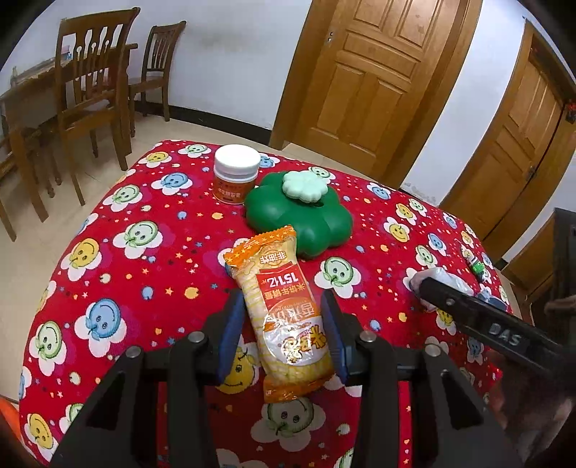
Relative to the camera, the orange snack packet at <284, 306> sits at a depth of 11.0 centimetres.
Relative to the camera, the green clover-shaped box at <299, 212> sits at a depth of 17.0 centimetres.
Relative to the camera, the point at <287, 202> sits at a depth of 17.3 centimetres.
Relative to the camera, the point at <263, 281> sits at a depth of 11.8 centimetres.
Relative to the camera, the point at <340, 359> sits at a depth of 7.1 centimetres.
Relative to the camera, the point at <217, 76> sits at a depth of 124.1 centimetres.
